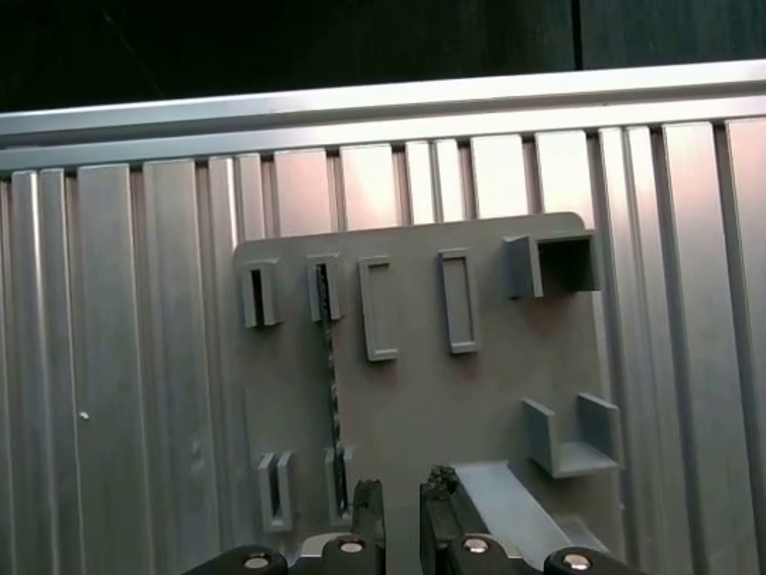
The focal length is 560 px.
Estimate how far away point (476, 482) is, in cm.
29.9
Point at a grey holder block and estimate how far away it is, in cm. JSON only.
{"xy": [273, 472], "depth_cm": 30.9}
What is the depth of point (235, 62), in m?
1.170
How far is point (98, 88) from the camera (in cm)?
116.4
